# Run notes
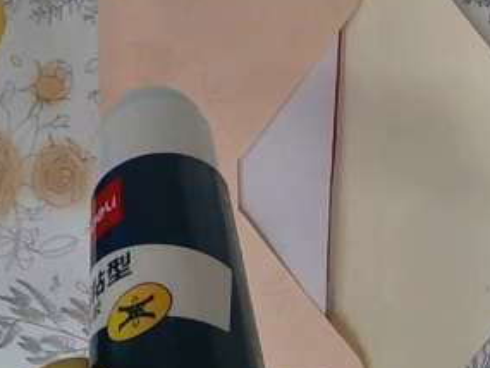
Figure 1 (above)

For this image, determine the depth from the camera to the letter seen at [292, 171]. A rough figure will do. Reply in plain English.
Around 0.24 m.
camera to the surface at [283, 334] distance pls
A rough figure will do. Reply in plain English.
0.25 m or so.
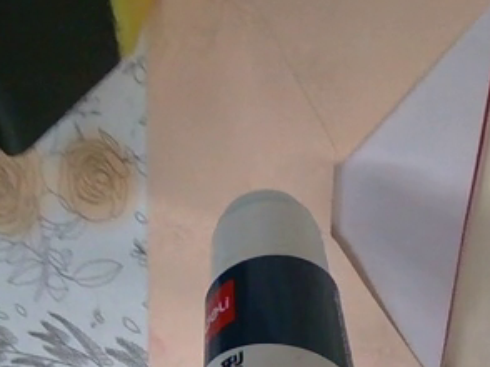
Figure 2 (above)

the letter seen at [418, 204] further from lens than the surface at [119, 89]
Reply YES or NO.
NO.
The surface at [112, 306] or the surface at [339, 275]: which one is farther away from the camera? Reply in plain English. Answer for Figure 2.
The surface at [112, 306] is further.
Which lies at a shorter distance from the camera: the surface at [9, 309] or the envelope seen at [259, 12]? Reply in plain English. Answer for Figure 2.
That's the envelope seen at [259, 12].
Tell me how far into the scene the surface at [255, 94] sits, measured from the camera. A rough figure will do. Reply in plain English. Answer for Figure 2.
It's about 0.18 m away.
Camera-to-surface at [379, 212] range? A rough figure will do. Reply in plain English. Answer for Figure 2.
The depth is 0.17 m.
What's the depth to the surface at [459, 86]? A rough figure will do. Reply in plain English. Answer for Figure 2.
Maybe 0.15 m.
